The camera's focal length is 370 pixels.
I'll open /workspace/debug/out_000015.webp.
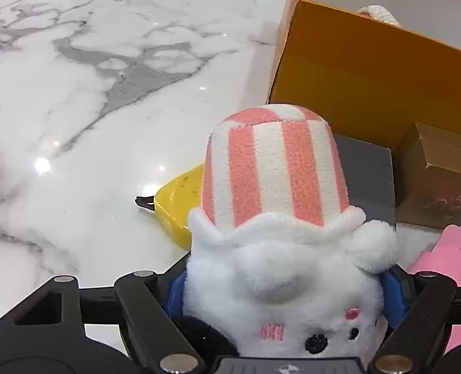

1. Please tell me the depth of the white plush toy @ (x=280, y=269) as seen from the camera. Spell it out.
Ten centimetres
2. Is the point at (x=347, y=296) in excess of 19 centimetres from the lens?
No
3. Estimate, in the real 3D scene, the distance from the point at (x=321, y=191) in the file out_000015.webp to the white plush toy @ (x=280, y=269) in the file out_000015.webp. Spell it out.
Three centimetres
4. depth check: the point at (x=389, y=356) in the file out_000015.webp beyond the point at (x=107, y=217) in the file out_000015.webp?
No
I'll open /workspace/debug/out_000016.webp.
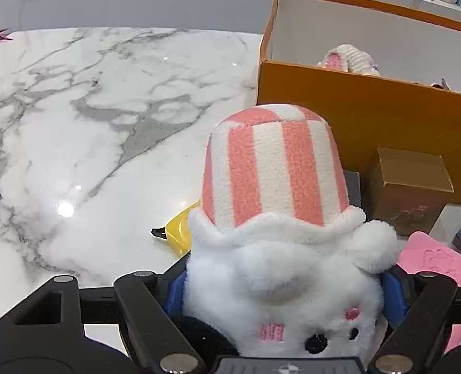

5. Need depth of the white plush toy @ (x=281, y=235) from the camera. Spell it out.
Ten centimetres
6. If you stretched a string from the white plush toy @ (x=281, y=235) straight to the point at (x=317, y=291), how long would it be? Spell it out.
Two centimetres
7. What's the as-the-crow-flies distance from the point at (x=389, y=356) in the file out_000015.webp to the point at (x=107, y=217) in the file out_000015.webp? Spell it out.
Nineteen centimetres
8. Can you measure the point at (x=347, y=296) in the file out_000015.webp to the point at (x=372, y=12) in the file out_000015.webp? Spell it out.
Twenty-six centimetres
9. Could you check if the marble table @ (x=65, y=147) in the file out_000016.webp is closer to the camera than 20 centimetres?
No
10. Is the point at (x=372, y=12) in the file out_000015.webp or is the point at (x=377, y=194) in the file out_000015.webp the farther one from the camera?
The point at (x=372, y=12) in the file out_000015.webp
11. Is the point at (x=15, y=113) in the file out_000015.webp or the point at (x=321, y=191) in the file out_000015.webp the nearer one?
The point at (x=321, y=191) in the file out_000015.webp
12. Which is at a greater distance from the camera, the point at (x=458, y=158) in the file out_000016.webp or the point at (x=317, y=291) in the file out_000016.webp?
The point at (x=458, y=158) in the file out_000016.webp
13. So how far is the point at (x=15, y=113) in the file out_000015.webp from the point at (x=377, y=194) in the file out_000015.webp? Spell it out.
Twenty-eight centimetres
